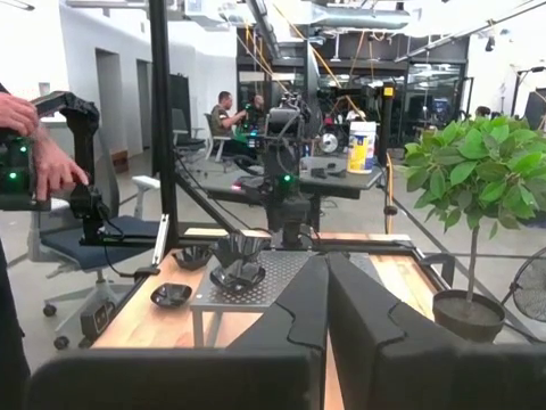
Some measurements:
(1) How far into the scene is the spot at (535, 302), counting from the camera? (Unit: feet) Leave out the unit.
Solution: 6.5
(2) The spot at (361, 170) is less than 9 ft from camera, true?
Solution: yes
(3) Which is the more faraway one, the spot at (228, 292) or the spot at (138, 150)?
Solution: spot at (138, 150)
